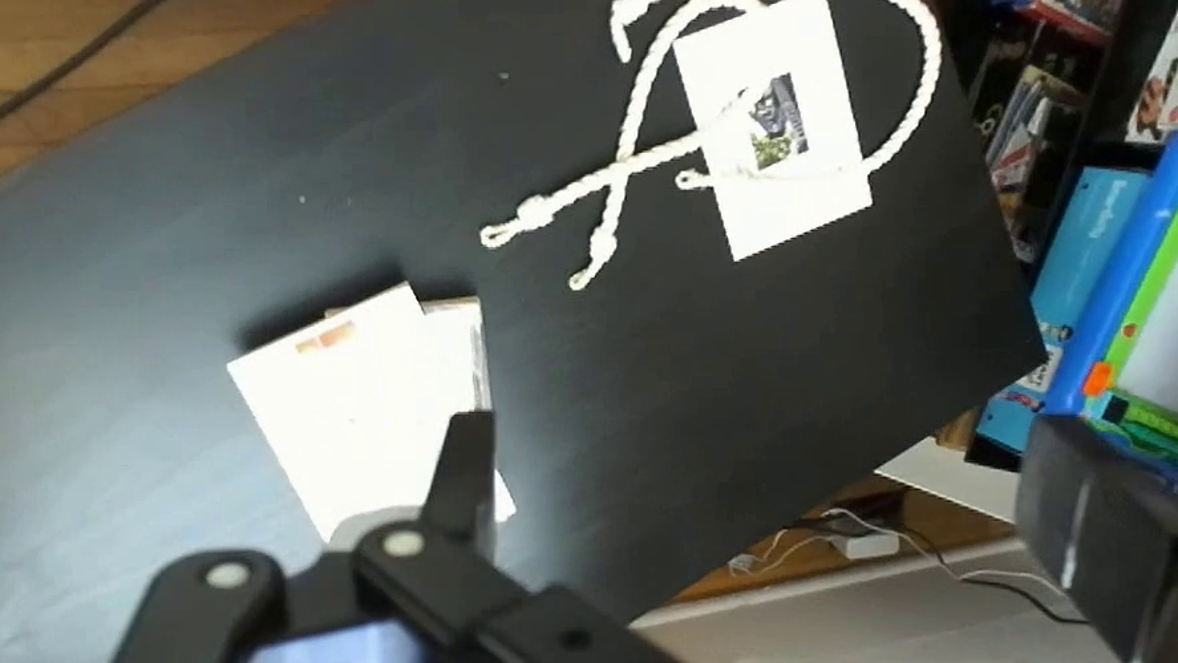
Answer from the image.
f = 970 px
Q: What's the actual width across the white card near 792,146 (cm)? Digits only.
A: 12.6
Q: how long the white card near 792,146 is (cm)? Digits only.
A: 17.8
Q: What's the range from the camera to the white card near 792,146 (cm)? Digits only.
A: 77.6
